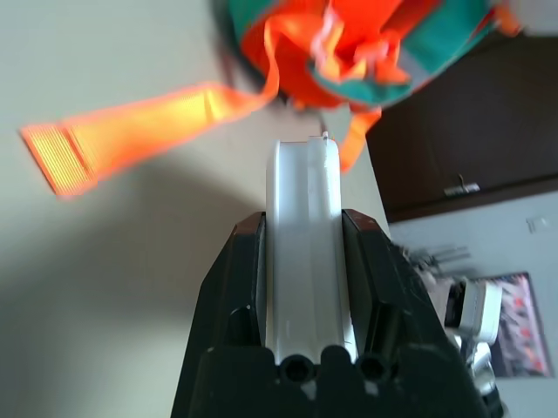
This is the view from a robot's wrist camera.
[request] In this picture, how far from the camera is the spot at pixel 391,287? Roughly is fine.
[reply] 8 centimetres
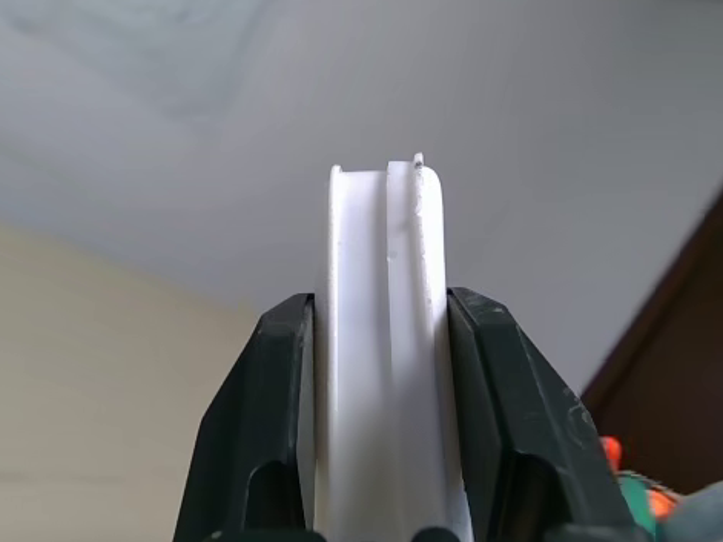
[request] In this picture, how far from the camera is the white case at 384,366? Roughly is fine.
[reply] 10 centimetres
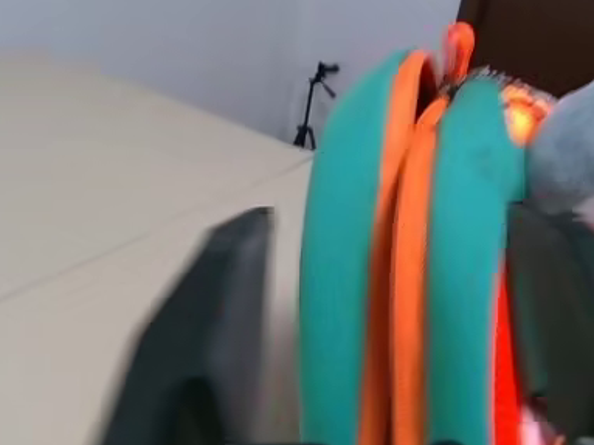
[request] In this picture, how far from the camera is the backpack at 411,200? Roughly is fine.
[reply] 19 centimetres
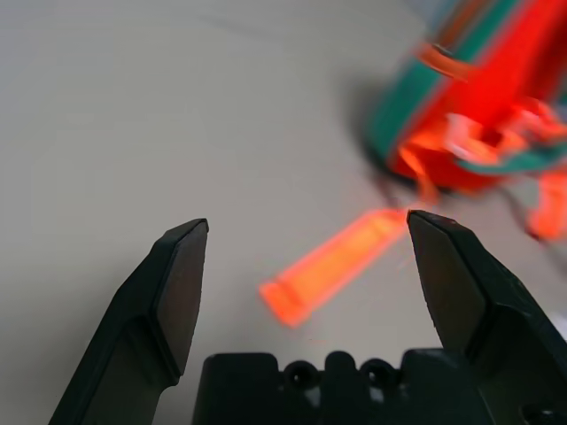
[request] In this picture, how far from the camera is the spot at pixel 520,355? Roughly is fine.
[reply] 7 centimetres
